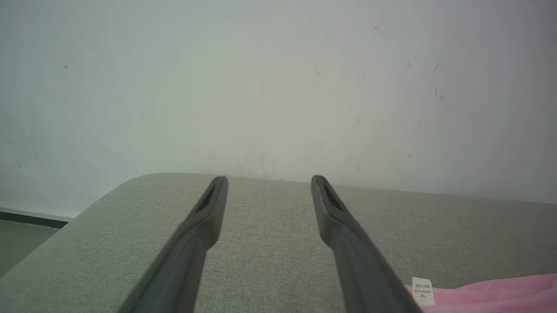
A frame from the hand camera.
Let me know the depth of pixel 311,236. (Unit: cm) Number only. 29.9
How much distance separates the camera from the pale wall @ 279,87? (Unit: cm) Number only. 51.8
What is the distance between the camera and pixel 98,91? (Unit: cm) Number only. 56.1
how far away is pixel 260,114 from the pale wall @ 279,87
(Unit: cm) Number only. 8.3
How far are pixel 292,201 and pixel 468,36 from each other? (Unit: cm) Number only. 51.1
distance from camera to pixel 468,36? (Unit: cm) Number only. 44.0
